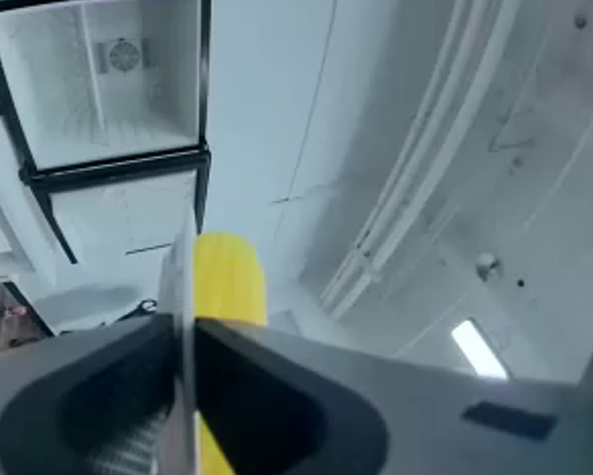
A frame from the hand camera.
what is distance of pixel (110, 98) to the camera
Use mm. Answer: 680 millimetres, roughly.
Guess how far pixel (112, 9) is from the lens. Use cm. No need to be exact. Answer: 51 centimetres, roughly.
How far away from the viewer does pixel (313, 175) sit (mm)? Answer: Around 2237 millimetres.
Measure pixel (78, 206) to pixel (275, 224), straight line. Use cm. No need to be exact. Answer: 188 centimetres or so.
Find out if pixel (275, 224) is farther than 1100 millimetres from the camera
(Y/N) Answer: Y
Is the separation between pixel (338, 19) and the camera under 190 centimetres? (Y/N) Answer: Y
